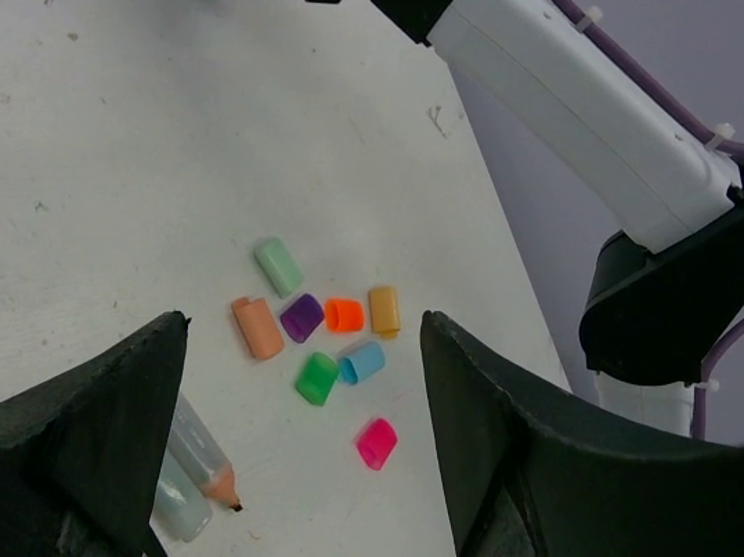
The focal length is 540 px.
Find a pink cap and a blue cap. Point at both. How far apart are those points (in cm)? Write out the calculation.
Pink cap: at (376, 441), depth ~ 41.8 cm
Blue cap: at (364, 361), depth ~ 42.7 cm
Difference in the image plane ~ 6.1 cm
Depth difference = 42.7 - 41.8 = 0.9 cm
Distance = sqrt(difference in the image plane**2 + depth difference**2) = sqrt(6.1**2 + 0.9**2) = 6.2 cm
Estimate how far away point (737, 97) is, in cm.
60.0
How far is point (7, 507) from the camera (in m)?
0.063
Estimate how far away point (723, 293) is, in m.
0.278
